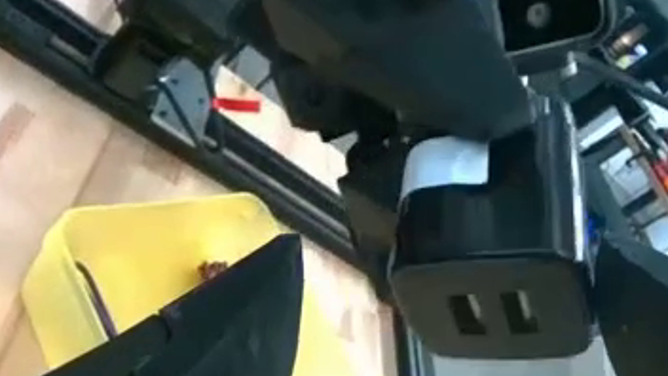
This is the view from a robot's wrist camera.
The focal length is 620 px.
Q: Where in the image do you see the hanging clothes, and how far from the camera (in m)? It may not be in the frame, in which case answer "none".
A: none
Q: From this vantage point, how far off is the charger? Use m. It may not be in the frame, in which case answer "none".
A: 0.095 m
Q: which one is more distant the spot at (202,242) or the spot at (613,285)
A: the spot at (202,242)
Q: How far from the camera would you say the spot at (619,204) is? Use m.
A: 3.809 m
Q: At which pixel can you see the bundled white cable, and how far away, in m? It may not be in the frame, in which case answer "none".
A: none
